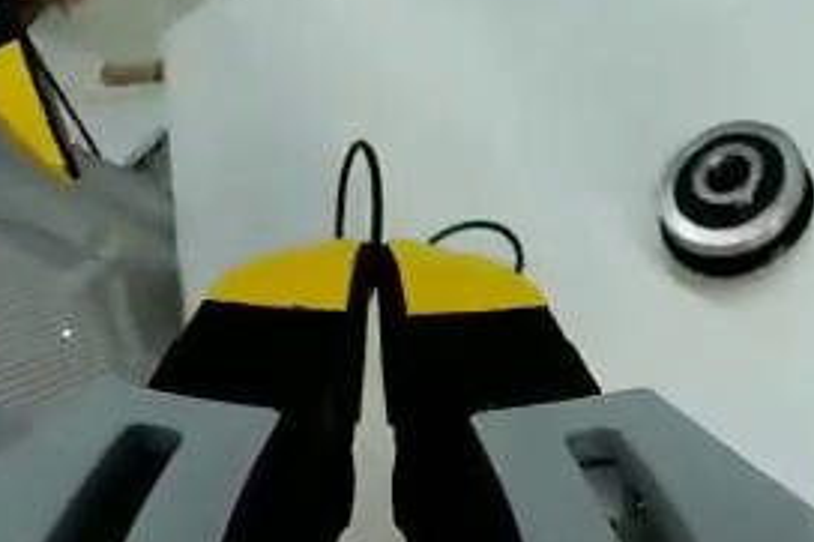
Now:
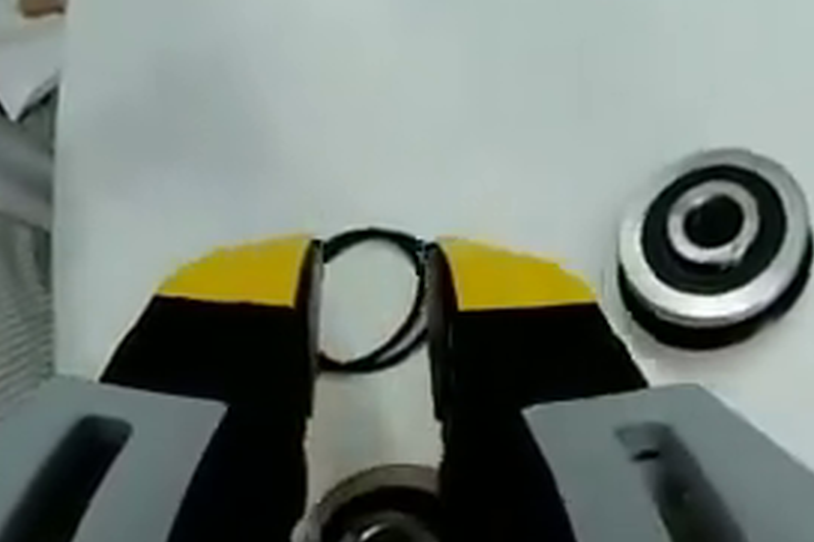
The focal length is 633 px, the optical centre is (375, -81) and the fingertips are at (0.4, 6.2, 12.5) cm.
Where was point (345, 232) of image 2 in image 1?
[450, 226]
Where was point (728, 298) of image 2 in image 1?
[744, 230]
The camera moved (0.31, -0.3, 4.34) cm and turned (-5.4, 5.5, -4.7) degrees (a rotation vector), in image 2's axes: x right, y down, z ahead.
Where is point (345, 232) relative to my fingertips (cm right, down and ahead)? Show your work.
Match in image 1: (450, 226)
Lens distortion: large, but it mostly cancels out here
Without the rotation = (450, 226) rotated by (5.4, -5.5, 4.7) degrees = (365, 156)
Shift in y = 156 − 232 = -76 px
Pixels from centre = 156 − (-81) = 237 px
Depth = (focal length × move down − pixels from centre × move ahead) ÷ shift = (633 × (-0.3) − 237 × 4.34) ÷ (-76) = (-189.9 − 1028.58) ÷ (-76) = -1218.48 ÷ (-76) = 16.0 cm
Right of the camera ≈ -0.8 cm
Down from the camera ≈ 8.6 cm
Offset = (right, down, depth) − fingertips = (-0.8, 8.6, 16.0) − (0.4, 6.2, 12.5) = (-1.2, 2.4, 3.5) cm
Between the fingers? no
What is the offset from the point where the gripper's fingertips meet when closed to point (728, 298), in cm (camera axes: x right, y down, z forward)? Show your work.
Match in image 1: (744, 230)
Lens distortion: too large to triangulate
Depth by eye ≈ 9.1 cm
Right of the camera ≈ 6.7 cm
Down from the camera ≈ 7.2 cm
Offset = (right, down, depth) − fingertips = (6.7, 7.2, 9.1) − (0.4, 6.2, 12.5) = (6.3, 1.0, -3.4) cm
Between the fingers? no
